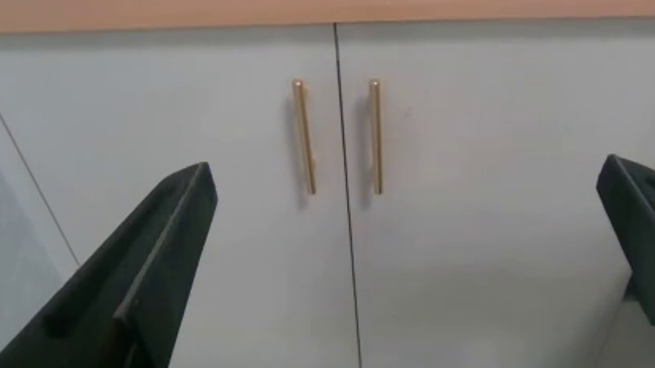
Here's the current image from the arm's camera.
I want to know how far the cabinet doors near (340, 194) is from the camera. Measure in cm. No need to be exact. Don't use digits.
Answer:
sixty-seven centimetres
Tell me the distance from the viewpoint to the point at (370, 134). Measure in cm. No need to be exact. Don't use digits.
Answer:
sixty-one centimetres
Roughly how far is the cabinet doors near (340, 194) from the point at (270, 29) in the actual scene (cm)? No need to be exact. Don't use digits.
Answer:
twenty-three centimetres
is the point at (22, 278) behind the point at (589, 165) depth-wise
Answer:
yes
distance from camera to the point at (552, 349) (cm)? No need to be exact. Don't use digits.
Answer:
eighty-five centimetres
